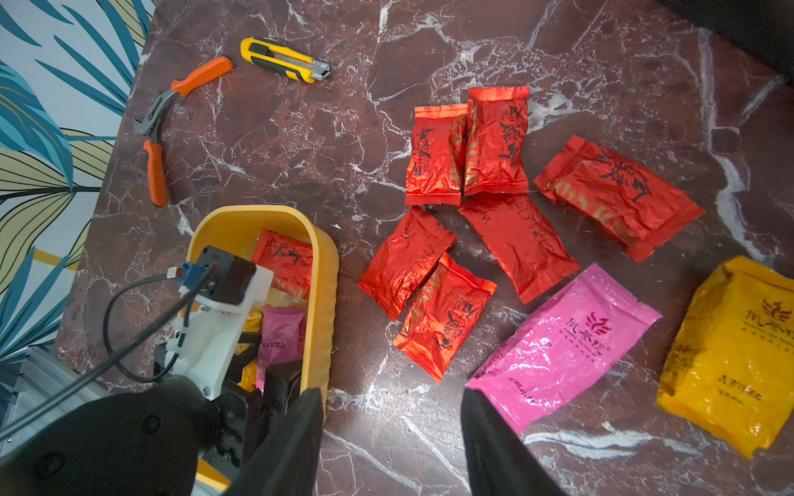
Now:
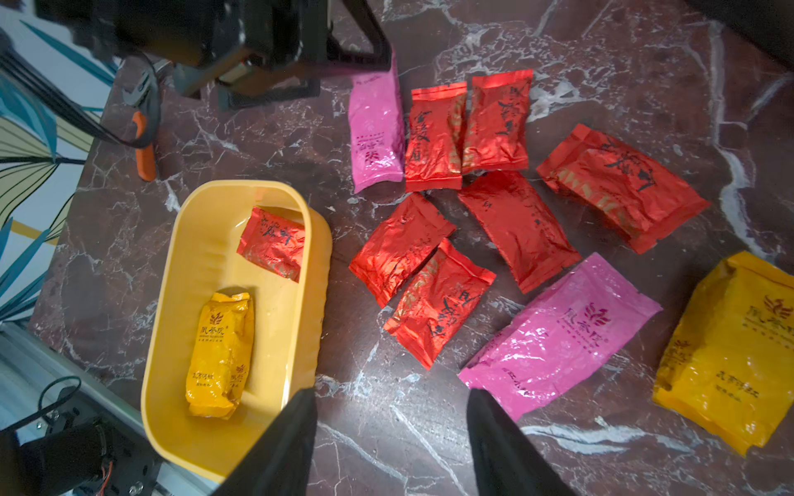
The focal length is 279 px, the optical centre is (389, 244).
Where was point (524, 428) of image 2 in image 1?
[533, 435]
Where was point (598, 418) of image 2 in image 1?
[605, 423]
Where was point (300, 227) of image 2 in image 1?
[308, 246]
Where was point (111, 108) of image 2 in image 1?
[122, 137]
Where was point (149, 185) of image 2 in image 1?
[162, 210]
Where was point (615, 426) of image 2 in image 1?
[622, 431]
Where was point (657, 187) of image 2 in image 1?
[652, 196]
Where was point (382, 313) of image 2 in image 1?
[390, 326]
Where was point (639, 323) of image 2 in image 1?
[641, 331]
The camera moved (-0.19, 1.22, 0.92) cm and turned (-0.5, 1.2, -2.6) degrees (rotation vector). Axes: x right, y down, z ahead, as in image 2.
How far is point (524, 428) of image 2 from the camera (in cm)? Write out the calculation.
Same point in image 1: (533, 435)
Lens distortion: small, but non-square pixels can throw off triangulation
Estimated depth: about 23.1 cm
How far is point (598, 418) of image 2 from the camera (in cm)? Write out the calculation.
Same point in image 1: (605, 423)
Lens distortion: small, but non-square pixels can throw off triangulation
Estimated depth: about 21.8 cm
